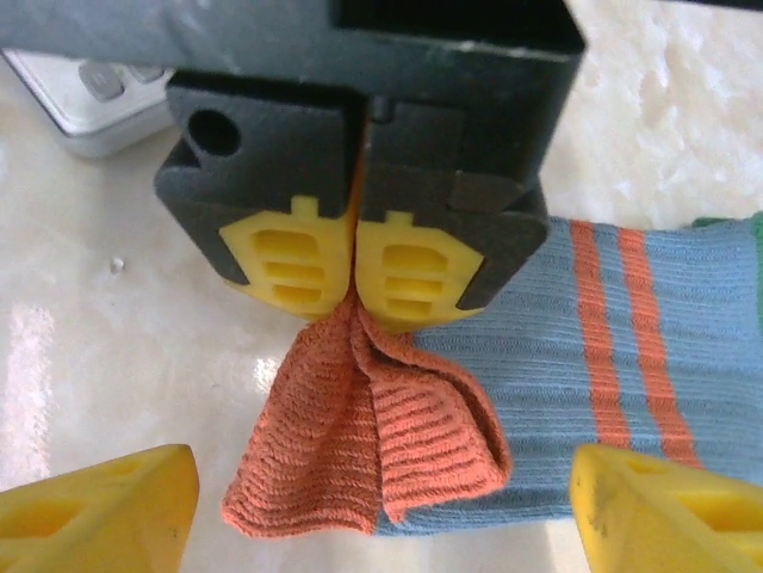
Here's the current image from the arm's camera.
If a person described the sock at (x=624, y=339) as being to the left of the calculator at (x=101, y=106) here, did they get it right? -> no
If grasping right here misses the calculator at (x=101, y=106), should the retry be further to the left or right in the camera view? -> left
